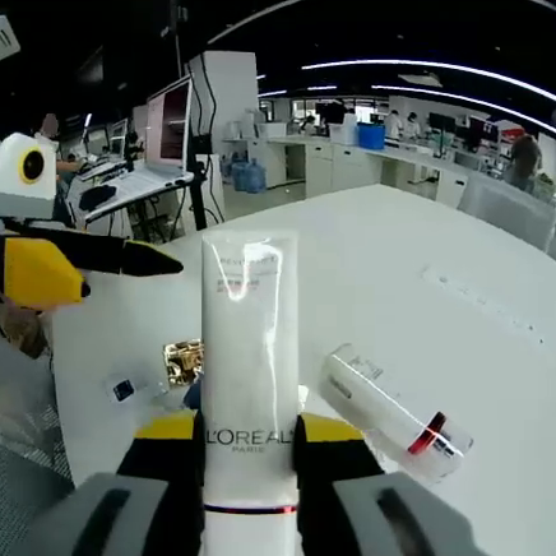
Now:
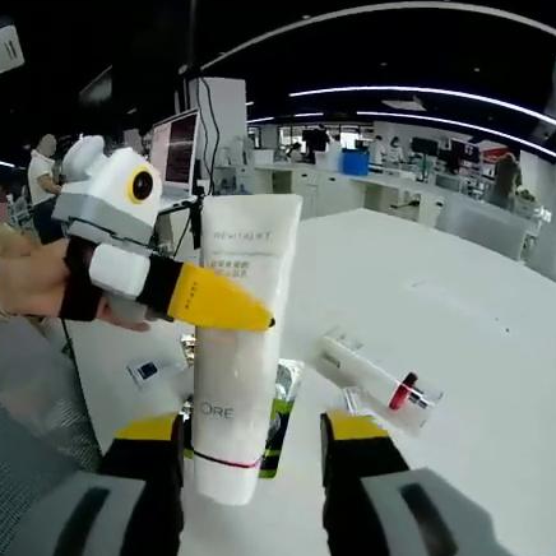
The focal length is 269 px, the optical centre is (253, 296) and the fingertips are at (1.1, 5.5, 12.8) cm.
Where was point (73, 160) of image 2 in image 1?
out of view
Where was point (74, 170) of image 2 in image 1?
out of view
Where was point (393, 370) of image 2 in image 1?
[414, 408]
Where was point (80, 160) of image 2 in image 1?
out of view
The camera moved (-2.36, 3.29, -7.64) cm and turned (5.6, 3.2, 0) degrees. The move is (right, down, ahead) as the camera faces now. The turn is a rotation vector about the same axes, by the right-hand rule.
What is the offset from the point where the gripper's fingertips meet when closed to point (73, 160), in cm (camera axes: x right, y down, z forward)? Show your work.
Match in image 1: out of view, so can't triangulate
Estimated depth ≈ 14.0 cm
Right of the camera ≈ -12.6 cm
Down from the camera ≈ -9.6 cm
From the fingertips = (right, down, depth) − fingertips = (-12.6, -9.6, 14.0) − (1.1, 5.5, 12.8) = (-13.7, -15.1, 1.2) cm
Between the fingers? no
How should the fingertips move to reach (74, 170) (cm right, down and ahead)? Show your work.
Match in image 1: out of view, so can't triangulate
Estimated depth ≈ 14.3 cm
Right of the camera ≈ -12.5 cm
Down from the camera ≈ -8.9 cm
From the fingertips = (right, down, depth) − fingertips = (-12.5, -8.9, 14.3) − (1.1, 5.5, 12.8) = (-13.6, -14.4, 1.5) cm
Between the fingers? no
